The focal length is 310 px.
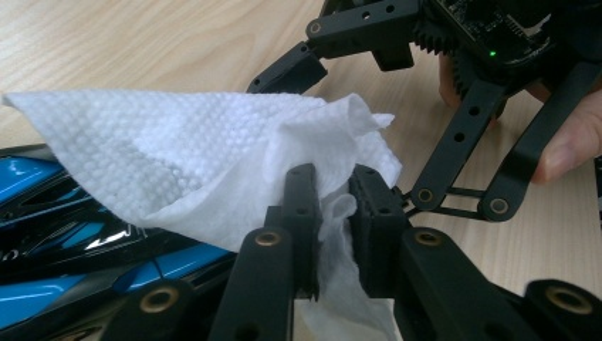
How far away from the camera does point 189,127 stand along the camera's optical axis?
0.094 m

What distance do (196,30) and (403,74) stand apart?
0.136 metres

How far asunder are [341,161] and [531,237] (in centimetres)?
13.9

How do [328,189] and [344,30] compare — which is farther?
[344,30]

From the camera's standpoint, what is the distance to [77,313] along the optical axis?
0.287ft

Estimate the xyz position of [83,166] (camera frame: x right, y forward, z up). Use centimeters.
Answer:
(-5.6, 7.9, 0.1)

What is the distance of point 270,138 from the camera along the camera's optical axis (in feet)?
0.317

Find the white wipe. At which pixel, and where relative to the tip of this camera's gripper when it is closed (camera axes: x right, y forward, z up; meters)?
(213, 155), offset (-0.037, -0.020, 0.011)

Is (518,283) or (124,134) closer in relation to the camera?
(124,134)

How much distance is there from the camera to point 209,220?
0.084m

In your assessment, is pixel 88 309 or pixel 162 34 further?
pixel 162 34

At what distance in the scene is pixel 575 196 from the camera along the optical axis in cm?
18.7

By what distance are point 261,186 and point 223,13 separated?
0.155 meters

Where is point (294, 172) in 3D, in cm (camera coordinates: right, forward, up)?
(-0.1, 9.0, -0.1)

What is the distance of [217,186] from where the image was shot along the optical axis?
0.084m

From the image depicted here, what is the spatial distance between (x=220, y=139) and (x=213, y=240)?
3.1 cm

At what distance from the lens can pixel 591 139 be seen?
0.102m

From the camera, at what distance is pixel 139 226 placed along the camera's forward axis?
8.8 cm
